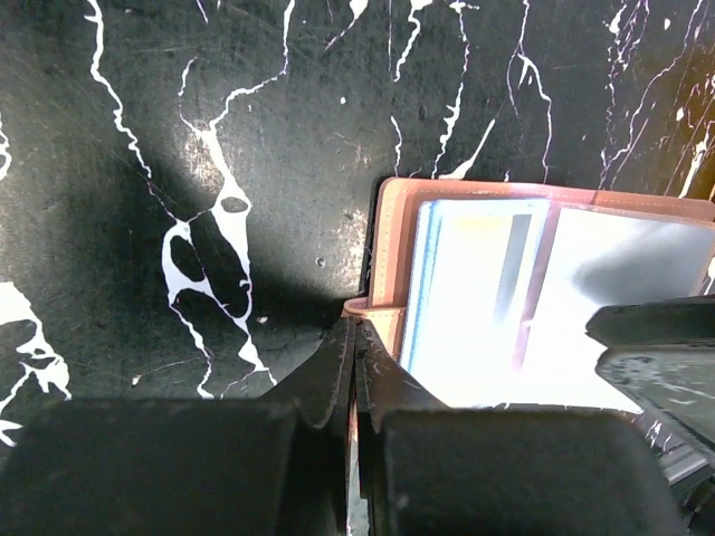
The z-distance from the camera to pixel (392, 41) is 128 mm.
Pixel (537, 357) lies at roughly 197 mm from the camera.
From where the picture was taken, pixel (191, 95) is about 107 mm away.
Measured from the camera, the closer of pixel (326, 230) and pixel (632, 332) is pixel (326, 230).
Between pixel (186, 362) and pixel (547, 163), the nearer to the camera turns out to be pixel (186, 362).
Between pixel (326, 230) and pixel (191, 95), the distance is 54 mm.
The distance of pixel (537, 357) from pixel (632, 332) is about 41 mm.
